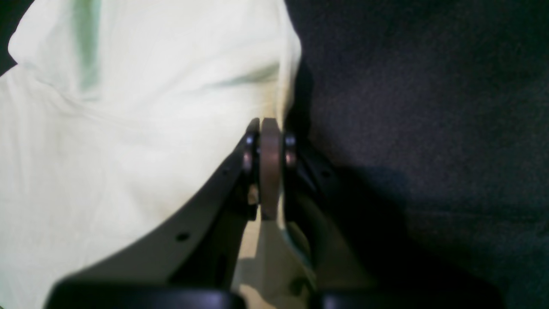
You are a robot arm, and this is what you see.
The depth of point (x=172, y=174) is 14.3 cm.
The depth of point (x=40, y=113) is 17.0 cm.
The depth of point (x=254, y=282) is 12.9 cm.
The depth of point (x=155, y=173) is 14.7 cm.
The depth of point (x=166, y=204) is 14.4 cm.
